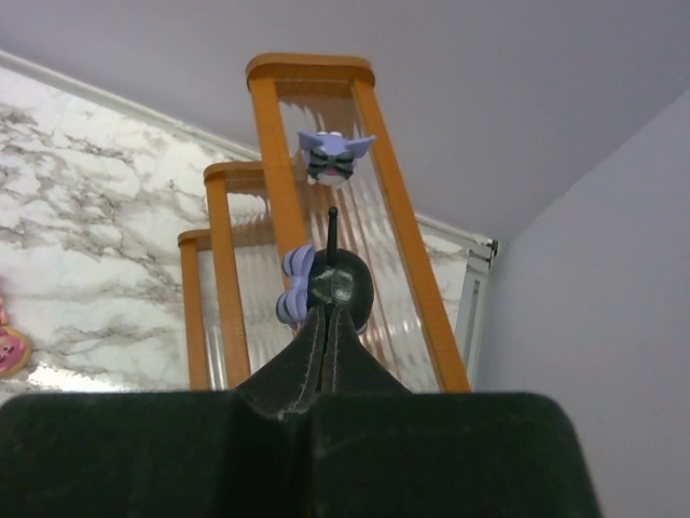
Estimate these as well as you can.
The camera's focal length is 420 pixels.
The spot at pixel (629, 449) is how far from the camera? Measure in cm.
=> 35.8
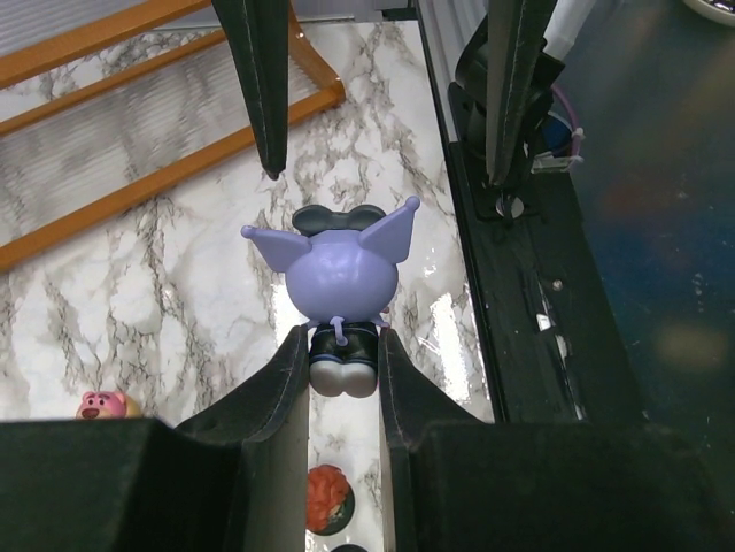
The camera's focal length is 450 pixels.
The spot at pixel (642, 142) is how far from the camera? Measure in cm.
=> 52.9
